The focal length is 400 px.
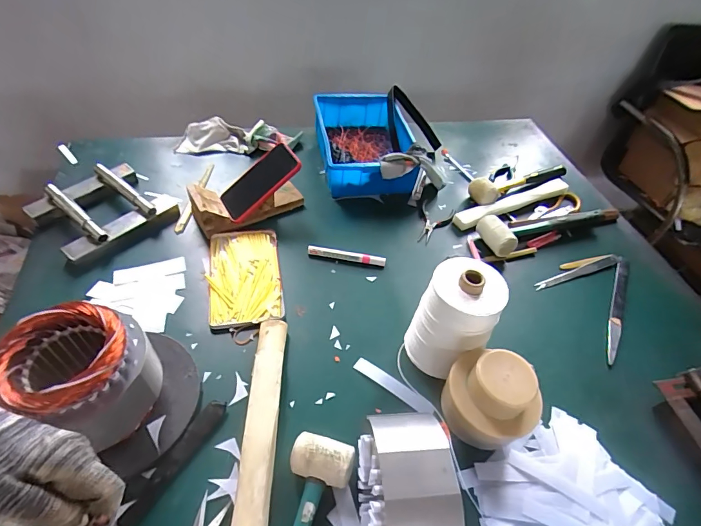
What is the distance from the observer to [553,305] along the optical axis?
69.4 cm

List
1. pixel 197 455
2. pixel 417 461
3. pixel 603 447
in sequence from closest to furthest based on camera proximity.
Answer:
pixel 417 461
pixel 197 455
pixel 603 447

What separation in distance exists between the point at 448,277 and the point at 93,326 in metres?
0.429

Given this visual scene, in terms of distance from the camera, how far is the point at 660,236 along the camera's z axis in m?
1.366

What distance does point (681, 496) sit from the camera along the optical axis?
50.7 cm

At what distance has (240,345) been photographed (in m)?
0.592

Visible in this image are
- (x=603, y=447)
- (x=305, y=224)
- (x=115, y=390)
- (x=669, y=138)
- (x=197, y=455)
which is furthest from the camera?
(x=669, y=138)

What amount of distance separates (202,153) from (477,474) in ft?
2.575

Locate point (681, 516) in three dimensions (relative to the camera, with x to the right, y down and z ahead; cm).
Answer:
(40.8, 31.2, 49.4)

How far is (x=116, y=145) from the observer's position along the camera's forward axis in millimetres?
867

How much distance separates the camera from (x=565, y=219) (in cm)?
82.5

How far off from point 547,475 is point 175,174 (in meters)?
0.817

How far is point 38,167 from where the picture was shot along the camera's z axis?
4.145 feet

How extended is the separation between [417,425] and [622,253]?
0.628 meters

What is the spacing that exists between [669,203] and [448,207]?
1.062 m

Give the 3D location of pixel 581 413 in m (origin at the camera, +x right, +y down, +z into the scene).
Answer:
(0.329, 0.214, 0.569)

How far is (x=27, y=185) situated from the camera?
4.143 ft

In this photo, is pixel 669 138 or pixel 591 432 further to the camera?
pixel 669 138

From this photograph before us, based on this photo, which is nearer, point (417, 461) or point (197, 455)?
point (417, 461)

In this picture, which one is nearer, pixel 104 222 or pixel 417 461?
pixel 417 461

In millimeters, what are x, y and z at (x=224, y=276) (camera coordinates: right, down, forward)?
(-207, 23, 657)

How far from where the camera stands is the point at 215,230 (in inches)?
27.94

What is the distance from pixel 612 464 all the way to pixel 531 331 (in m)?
0.205
